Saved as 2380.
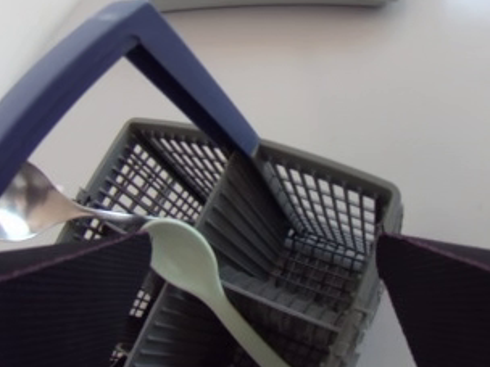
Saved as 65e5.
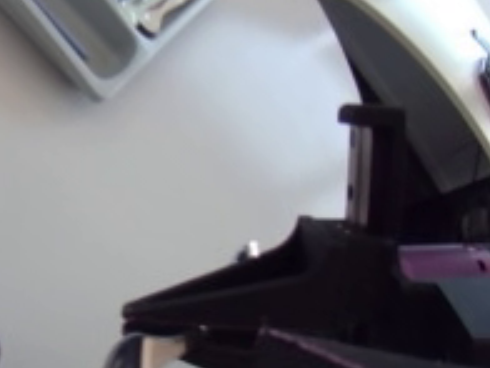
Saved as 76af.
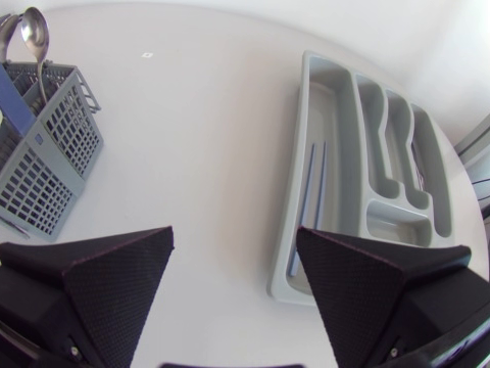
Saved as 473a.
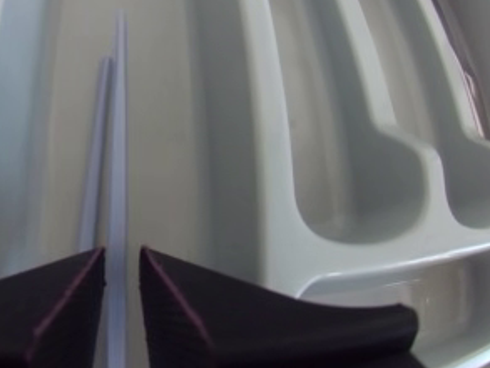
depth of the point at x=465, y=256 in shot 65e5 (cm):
21.3
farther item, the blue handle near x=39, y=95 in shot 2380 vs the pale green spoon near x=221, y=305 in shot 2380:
pale green spoon
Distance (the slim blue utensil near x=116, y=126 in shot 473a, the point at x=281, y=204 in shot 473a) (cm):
7.5
